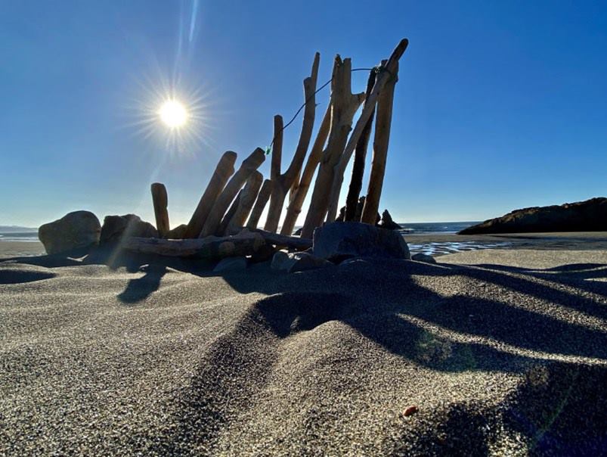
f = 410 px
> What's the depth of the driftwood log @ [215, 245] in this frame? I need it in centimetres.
162.0 cm
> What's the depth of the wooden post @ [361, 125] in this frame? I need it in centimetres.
155.6 cm
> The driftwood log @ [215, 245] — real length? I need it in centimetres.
76.4 cm
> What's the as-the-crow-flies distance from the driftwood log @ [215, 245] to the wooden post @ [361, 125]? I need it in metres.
0.740 m
